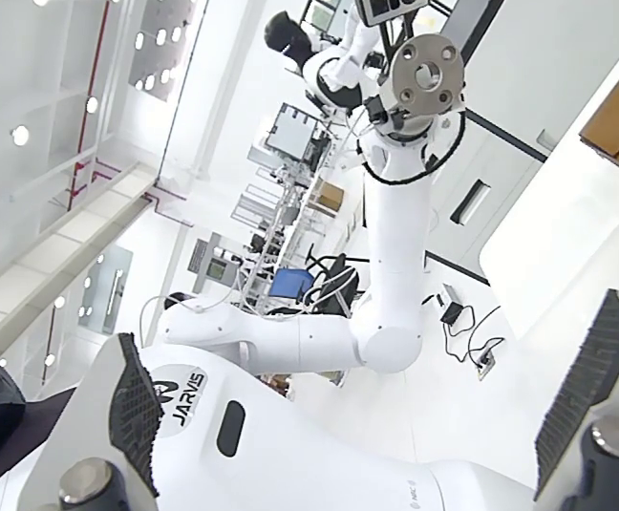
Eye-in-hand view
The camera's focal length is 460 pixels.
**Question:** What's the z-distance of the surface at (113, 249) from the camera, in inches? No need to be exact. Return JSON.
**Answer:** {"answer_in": 226}

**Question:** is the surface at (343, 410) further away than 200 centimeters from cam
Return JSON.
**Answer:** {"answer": true}

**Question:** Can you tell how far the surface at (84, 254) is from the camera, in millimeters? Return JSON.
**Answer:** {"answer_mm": 5055}

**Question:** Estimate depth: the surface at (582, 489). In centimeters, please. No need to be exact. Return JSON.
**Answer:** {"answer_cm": 6}

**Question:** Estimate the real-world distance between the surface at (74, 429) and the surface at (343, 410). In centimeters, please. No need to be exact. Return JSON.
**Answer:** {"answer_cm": 386}

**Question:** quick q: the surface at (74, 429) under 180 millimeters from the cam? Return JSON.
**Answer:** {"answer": true}

